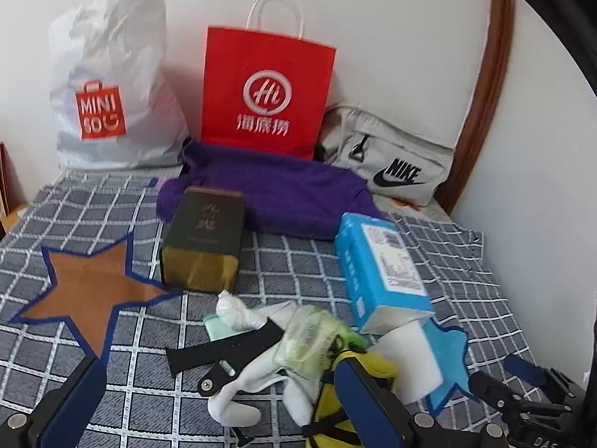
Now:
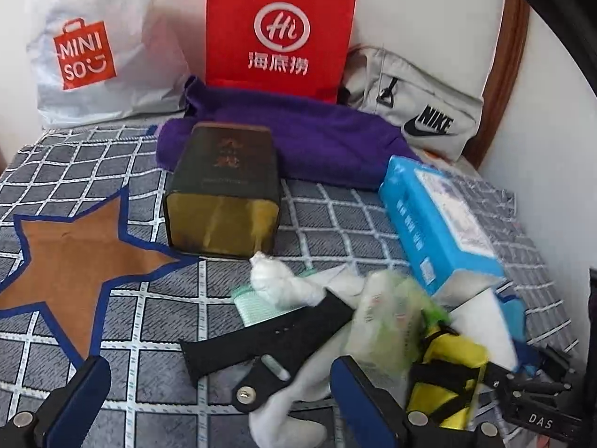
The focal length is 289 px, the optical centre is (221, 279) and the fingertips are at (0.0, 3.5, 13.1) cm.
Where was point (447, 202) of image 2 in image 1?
[386, 250]
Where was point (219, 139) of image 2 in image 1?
[203, 204]
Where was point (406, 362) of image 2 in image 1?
[320, 369]
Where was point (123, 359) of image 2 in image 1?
[126, 358]
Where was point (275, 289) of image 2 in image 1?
[231, 316]
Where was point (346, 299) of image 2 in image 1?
[281, 325]
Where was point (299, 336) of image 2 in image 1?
[245, 348]
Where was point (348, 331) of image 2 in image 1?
[279, 346]
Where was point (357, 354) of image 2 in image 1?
[282, 361]
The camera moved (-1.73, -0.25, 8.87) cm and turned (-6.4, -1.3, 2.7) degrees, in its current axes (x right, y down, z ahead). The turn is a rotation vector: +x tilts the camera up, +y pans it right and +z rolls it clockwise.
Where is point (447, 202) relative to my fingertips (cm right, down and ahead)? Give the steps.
Match in image 1: (386, 250)
Lens distortion: too large to triangulate
Estimated depth ~ 21.5 cm
Right of the camera ~ 22.5 cm
Down from the camera ~ -7.7 cm
Offset = (right, down, depth) - fingertips = (22.5, -7.7, 21.5) - (0.0, 3.5, 13.1) = (22.5, -11.2, 8.4) cm
Between the fingers? no
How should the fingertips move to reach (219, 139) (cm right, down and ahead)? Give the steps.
Match in image 1: (203, 204)
Lens distortion: too large to triangulate
Estimated depth ~ 22.7 cm
Right of the camera ~ -0.1 cm
Down from the camera ~ -11.9 cm
Offset = (right, down, depth) - fingertips = (-0.1, -11.9, 22.7) - (0.0, 3.5, 13.1) = (-0.1, -15.4, 9.6) cm
Between the fingers? no
